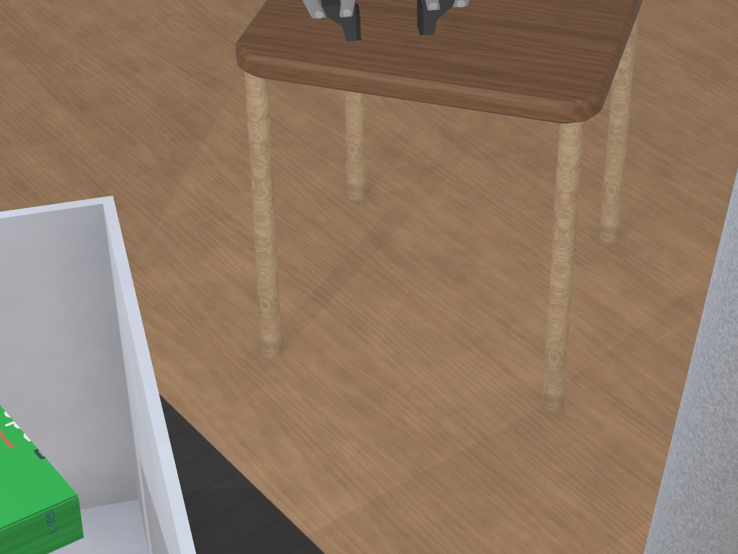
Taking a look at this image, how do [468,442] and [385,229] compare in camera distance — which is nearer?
[468,442]

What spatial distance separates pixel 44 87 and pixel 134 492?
1940 millimetres

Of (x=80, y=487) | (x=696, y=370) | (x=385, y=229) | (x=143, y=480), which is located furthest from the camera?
(x=385, y=229)

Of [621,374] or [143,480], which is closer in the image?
[143,480]

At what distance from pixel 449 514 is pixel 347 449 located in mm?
168

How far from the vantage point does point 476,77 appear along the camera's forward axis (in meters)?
2.054

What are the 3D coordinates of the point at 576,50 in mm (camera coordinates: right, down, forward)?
(242, -263, 2100)

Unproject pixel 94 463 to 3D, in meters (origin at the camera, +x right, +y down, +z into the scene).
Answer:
(-0.161, 0.110, 1.060)

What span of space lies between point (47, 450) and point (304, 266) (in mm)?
1500

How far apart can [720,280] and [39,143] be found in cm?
254.6

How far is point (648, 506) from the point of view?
2151 mm

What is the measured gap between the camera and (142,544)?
1055 mm

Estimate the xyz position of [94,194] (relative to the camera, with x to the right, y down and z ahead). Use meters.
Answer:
(-0.409, -0.123, 2.685)

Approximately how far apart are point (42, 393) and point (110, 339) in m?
0.052

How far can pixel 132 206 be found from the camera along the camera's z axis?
2.659 meters

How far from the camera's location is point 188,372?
2.356 metres

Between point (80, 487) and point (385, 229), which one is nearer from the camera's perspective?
point (80, 487)

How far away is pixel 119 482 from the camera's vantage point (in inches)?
42.28

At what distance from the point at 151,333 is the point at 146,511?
143.1cm

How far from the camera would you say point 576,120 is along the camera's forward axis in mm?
2021

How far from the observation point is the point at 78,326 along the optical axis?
0.998 metres

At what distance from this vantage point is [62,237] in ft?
3.152

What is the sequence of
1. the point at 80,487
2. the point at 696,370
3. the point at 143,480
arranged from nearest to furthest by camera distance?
the point at 696,370, the point at 143,480, the point at 80,487
